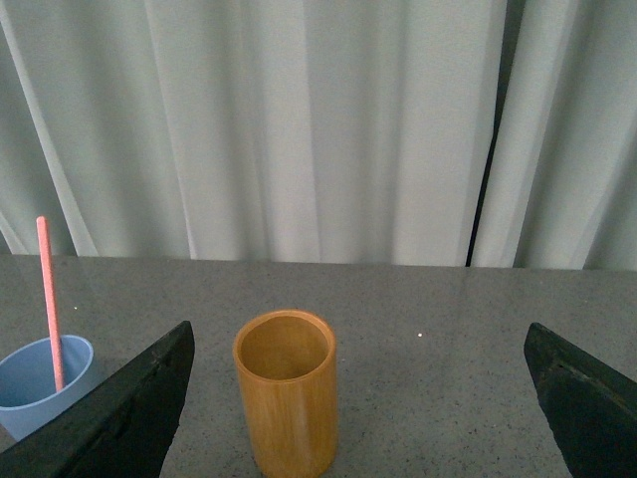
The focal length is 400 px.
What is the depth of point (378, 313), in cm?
54.0
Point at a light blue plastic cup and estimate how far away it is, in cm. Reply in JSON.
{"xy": [40, 383], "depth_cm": 36.4}
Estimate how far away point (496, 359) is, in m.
0.46
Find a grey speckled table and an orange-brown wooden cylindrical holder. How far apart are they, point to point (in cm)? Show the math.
Grey speckled table: pixel (438, 350), depth: about 47.8 cm
Orange-brown wooden cylindrical holder: pixel (287, 393), depth: about 28.1 cm
Offset in the image plane: about 16.9 cm
Depth offset = 47.8 - 28.1 = 19.7 cm
Distance = sqrt(offset in the image plane^2 + depth offset^2) = sqrt(16.9^2 + 19.7^2) = 26.0 cm
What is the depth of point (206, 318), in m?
0.54
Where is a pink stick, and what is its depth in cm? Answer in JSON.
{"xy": [48, 302], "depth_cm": 34.7}
